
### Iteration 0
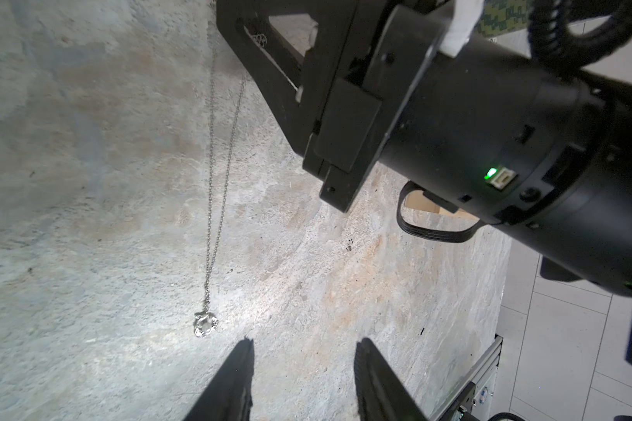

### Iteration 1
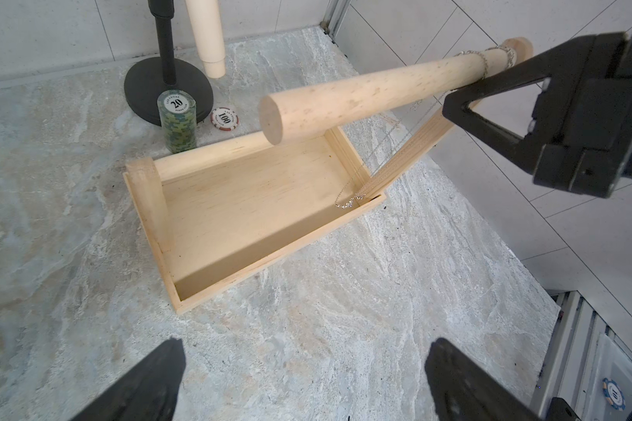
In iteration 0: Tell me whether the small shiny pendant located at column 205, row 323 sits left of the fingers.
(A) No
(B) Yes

B

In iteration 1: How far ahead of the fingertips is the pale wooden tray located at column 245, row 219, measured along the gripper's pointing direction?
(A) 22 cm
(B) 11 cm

A


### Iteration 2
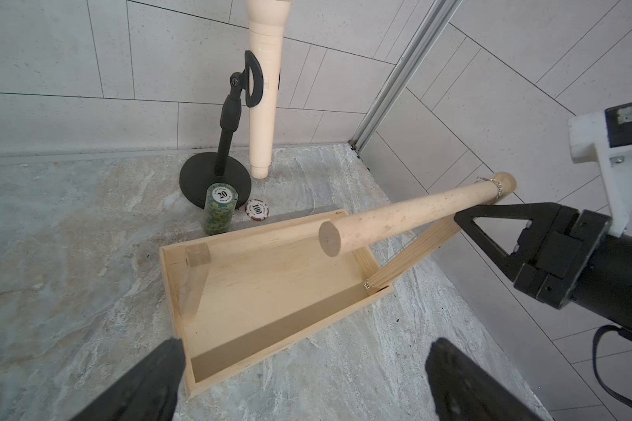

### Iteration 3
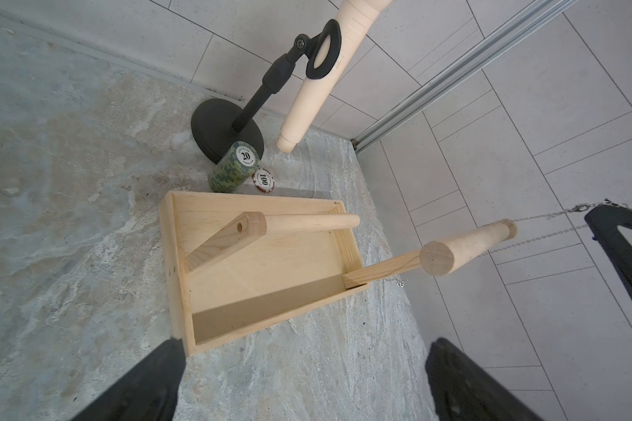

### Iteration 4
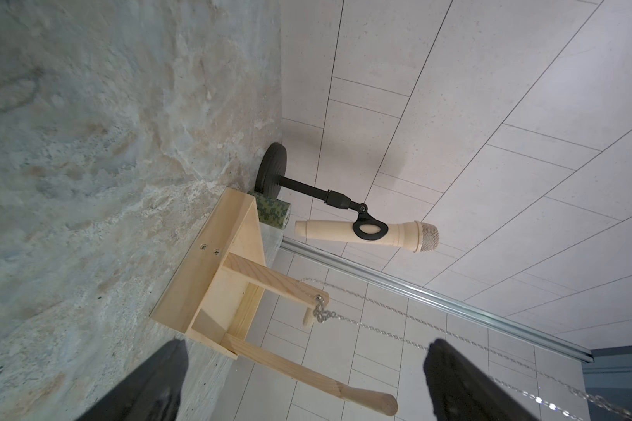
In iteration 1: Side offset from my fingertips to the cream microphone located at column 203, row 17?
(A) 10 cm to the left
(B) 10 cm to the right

A

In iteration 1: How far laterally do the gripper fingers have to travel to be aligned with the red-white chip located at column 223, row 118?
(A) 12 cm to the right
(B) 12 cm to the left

B

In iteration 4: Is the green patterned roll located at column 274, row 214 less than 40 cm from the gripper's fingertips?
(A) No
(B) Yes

B

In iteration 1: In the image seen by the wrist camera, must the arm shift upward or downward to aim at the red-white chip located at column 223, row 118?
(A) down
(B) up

B

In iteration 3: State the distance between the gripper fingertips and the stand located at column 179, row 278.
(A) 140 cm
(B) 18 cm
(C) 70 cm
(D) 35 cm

B

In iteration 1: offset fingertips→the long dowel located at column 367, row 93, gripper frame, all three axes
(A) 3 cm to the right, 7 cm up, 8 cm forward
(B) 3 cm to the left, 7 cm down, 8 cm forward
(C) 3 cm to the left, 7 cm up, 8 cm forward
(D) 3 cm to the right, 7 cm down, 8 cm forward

A

